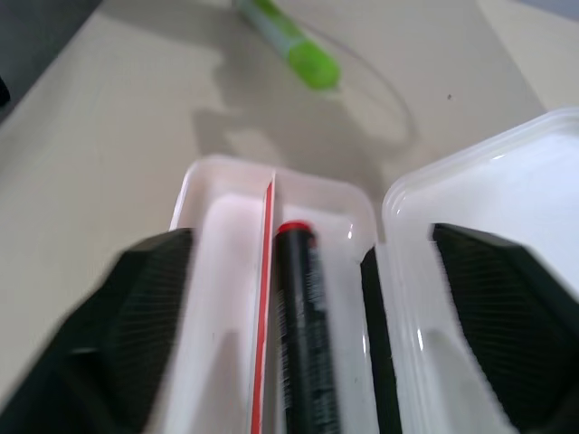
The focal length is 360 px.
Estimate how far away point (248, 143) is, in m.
0.198
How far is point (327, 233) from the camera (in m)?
0.176
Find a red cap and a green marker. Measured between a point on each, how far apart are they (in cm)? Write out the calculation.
Red cap: pixel (292, 225), depth ~ 15.2 cm
Green marker: pixel (317, 68), depth ~ 24.3 cm
Offset across the image ~ 10.6 cm
Depth offset = 24.3 - 15.2 = 9.1 cm
Straight-line distance = sqrt(offset across the image**2 + depth offset**2) = sqrt(10.6**2 + 9.1**2) = 14.0 cm
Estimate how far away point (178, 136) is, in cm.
18.3
